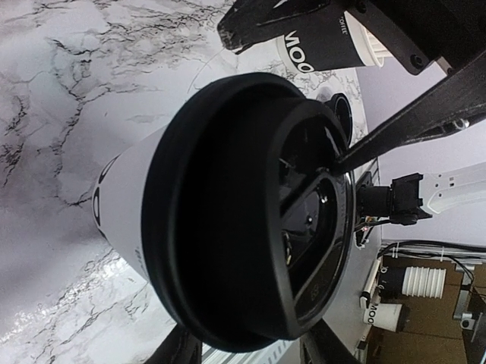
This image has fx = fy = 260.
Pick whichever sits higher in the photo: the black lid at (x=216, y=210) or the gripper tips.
the black lid at (x=216, y=210)
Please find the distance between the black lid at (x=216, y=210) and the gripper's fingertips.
6.5cm
